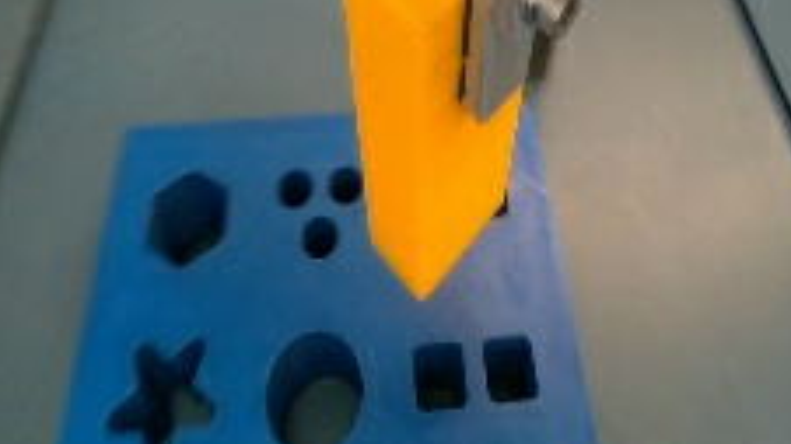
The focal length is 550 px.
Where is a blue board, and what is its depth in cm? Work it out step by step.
Pixel: (239, 270)
Endpoints: (78, 361), (579, 361)
Span in pixels = 579 − 78 = 501 px
True span ≈ 22.7 cm
Distance from the camera = focal length × true span ÷ span in pixels = 550 × 22.7 ÷ 501 = 24.9 cm
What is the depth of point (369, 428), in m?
0.237
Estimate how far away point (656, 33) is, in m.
0.420
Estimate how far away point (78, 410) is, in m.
0.234
